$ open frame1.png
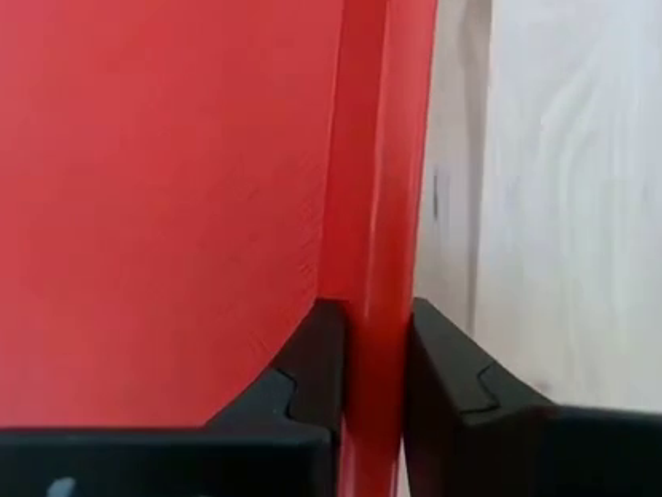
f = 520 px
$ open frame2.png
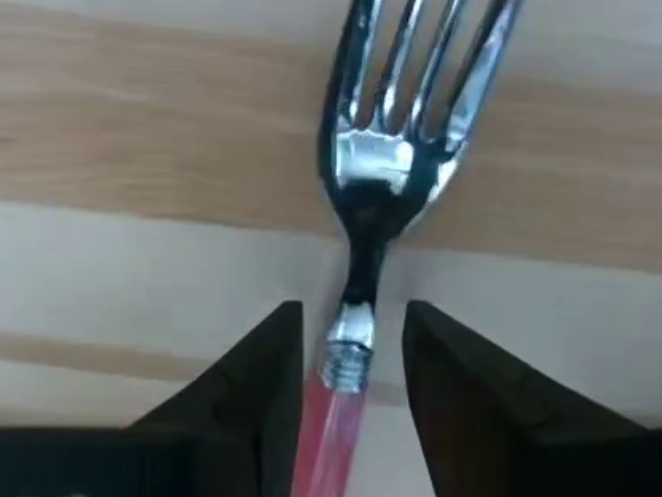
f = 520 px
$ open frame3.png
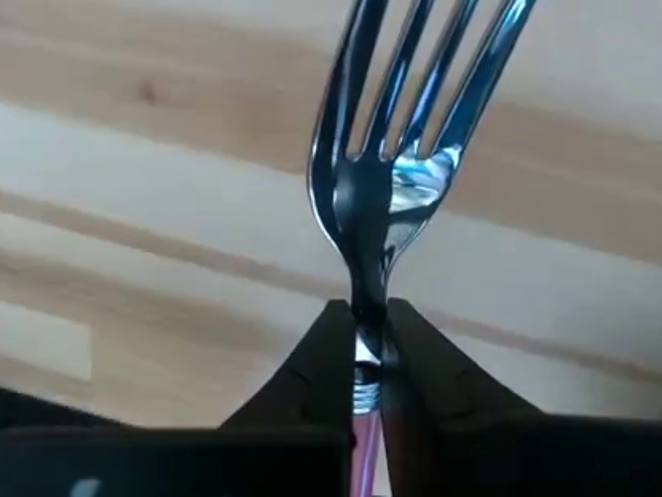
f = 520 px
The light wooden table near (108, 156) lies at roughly 15.7 centimetres from the camera.
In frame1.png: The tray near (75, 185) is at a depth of 12.9 centimetres.
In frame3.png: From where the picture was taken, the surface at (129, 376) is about 20.2 centimetres away.
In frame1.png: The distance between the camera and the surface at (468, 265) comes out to 13.2 centimetres.
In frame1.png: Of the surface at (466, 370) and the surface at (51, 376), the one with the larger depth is the surface at (51, 376).
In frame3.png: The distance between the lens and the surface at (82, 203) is 16.6 centimetres.
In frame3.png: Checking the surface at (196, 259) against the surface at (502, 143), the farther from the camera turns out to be the surface at (196, 259).
